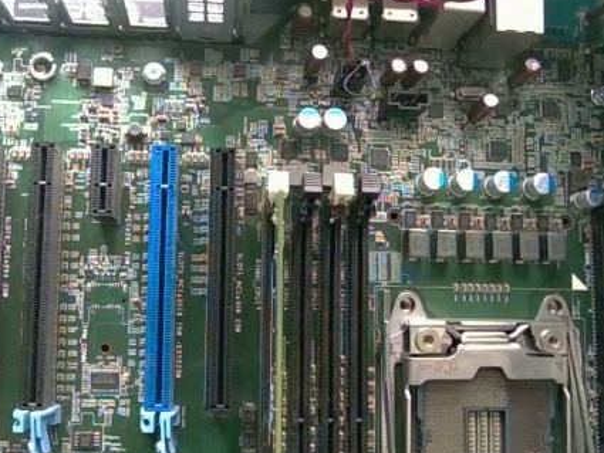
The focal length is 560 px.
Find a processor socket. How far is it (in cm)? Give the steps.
Location: (485, 419)
Edges: (382, 429), (591, 435)
Size in the image = √((591 − 382)² + (435 − 429)²) = 209 px
True size ≈ 7.8 cm
Depth = focal length × true size / size in the image = 560 × 7.8 / 209 = 20.9 cm
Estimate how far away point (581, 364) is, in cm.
20.8
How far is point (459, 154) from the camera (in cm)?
21.1
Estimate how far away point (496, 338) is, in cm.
20.1
